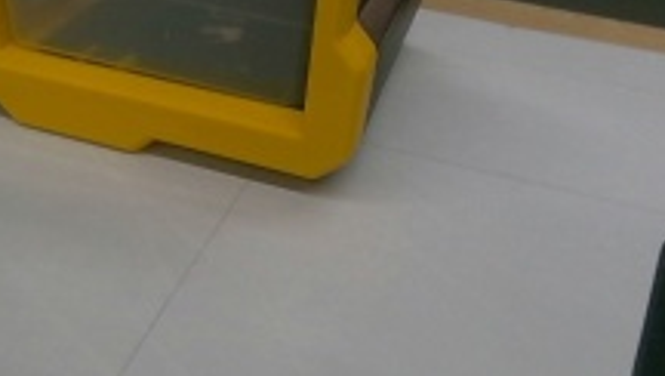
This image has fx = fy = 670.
point (38, 7) z distance from camera: 8.9 inches
dist point (324, 303) to point (192, 374): 1.8 inches
camera-to-point (192, 374) distance: 6.5 inches
range point (38, 7) to point (398, 266): 6.0 inches
